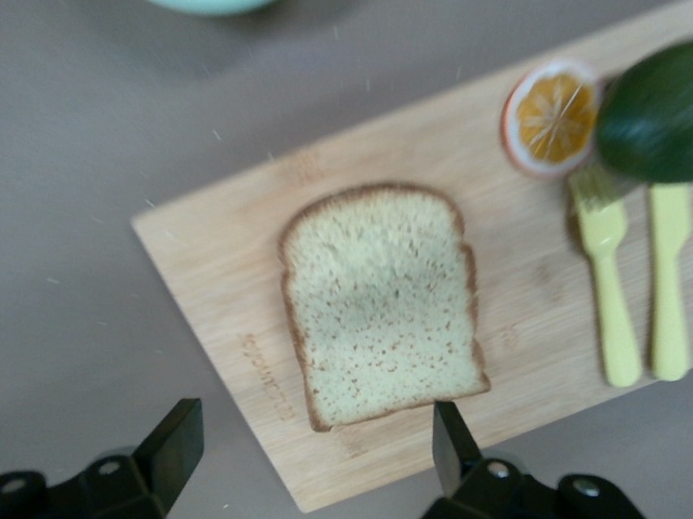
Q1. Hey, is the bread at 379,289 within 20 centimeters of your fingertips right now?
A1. Yes

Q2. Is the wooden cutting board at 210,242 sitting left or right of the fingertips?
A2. Left

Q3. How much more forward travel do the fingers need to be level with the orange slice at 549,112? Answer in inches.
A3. 3.0 inches

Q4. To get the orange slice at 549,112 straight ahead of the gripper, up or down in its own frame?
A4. Up

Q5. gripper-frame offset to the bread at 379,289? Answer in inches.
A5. Right by 1.1 inches, up by 1.3 inches, forward by 3.3 inches

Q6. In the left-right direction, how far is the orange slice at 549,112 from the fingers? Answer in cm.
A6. Right by 12.0 centimeters

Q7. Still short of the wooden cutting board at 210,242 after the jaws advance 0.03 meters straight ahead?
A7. Yes

